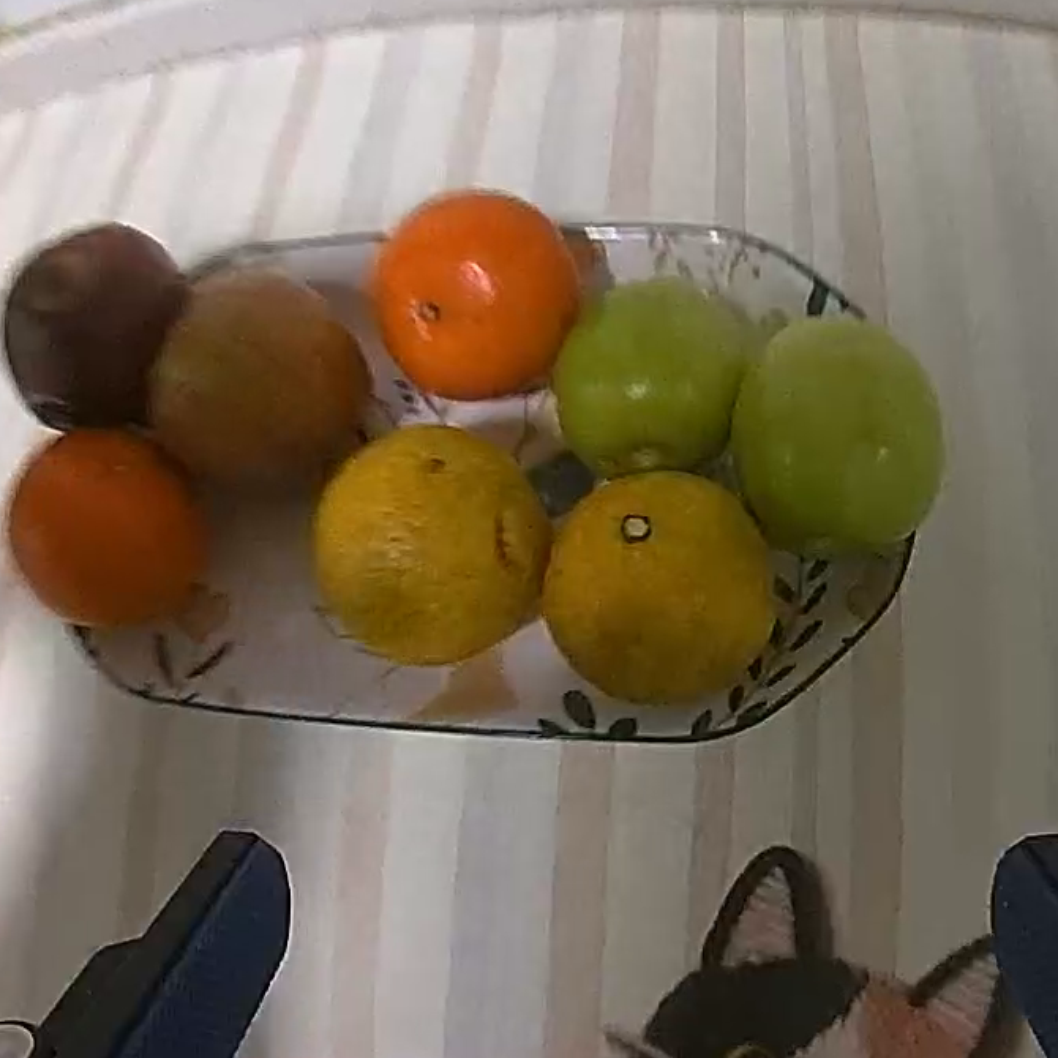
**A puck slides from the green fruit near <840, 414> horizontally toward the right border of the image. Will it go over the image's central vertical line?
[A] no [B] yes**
[A] no

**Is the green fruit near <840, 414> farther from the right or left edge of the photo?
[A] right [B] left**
[B] left

